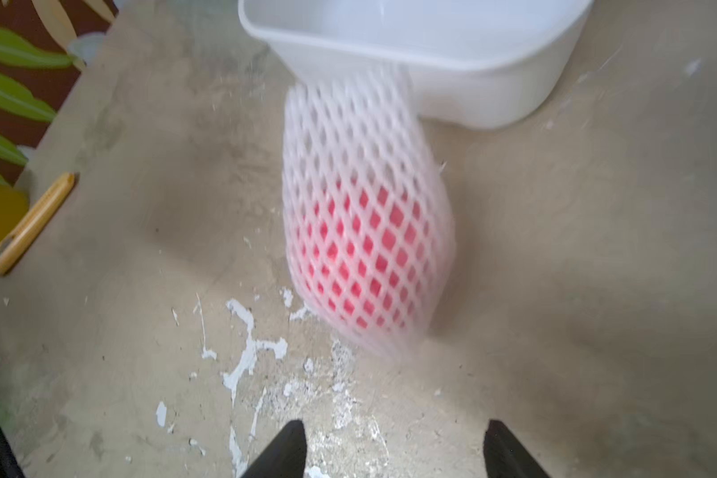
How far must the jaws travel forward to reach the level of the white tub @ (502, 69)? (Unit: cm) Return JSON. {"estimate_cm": 10.9}
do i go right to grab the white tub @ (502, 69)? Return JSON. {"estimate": true}
